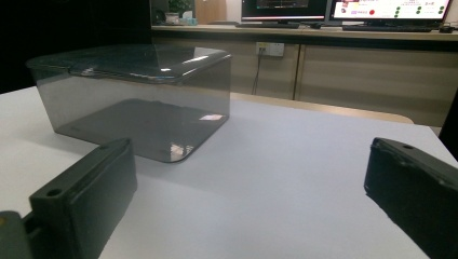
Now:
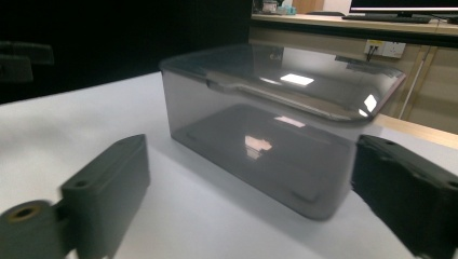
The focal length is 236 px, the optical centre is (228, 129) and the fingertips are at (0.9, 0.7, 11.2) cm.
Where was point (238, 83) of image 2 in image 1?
[91, 67]
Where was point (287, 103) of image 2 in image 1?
[125, 75]
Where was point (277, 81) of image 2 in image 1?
[124, 63]
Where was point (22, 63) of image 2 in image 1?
out of view
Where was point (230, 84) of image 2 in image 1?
[86, 69]
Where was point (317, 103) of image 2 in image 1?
[144, 72]
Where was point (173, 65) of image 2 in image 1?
[39, 62]
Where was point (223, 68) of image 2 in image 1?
[81, 59]
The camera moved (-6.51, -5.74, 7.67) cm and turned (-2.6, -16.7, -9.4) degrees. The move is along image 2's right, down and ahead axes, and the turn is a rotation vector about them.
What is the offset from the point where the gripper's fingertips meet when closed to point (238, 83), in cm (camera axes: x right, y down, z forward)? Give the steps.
Same point in image 1: (91, 67)
Lens distortion: small
Without the rotation = (91, 67) rotated by (2.6, 16.7, 9.4) degrees = (181, 48)
Parallax in x = 181 − 238 = -57 px
Pixels from centre = 181 − 228 = -47 px
Depth = (focal length × move right − pixels from centre × move ahead) / parallax = (236 × (-6.51) − (-47) × 7.67) / (-57) = (-1536.36 − (-360.49)) / (-57) = -1175.87 / (-57) = 20.6 cm
Right of the camera = (x − centre x) × depth / focal length = (238 − 228) × 20.6 / 236 = 0.9 cm
Down from the camera = (y − centre y) × depth / focal length = (83 − 129) × 20.6 / 236 = -4.0 cm
Offset = (right, down, depth) − fingertips = (0.9, -4.0, 20.6) − (0.9, 0.7, 11.2) = (0.0, -4.7, 9.4) cm
Would closing now pinch that exact spot? no
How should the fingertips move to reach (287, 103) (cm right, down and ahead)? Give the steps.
Same point in image 1: (125, 75)
Lens distortion: small
Without the rotation = (125, 75) rotated by (2.6, 16.7, 9.4) degrees = (209, 58)
Parallax in x = 209 − 287 = -78 px
Pixels from centre = 209 − 228 = -19 px
Depth = (focal length × move right − pixels from centre × move ahead) / parallax = (236 × (-6.51) − (-19) × 7.67) / (-78) = (-1536.36 − (-145.73)) / (-78) = -1390.63 / (-78) = 17.8 cm
Right of the camera = (x − centre x) × depth / focal length = (287 − 228) × 17.8 / 236 = 4.5 cm
Down from the camera = (y − centre y) × depth / focal length = (103 − 129) × 17.8 / 236 = -2.0 cm
Offset = (right, down, depth) − fingertips = (4.5, -2.0, 17.8) − (0.9, 0.7, 11.2) = (3.6, -2.7, 6.6) cm
Would closing now pinch that exact spot? no
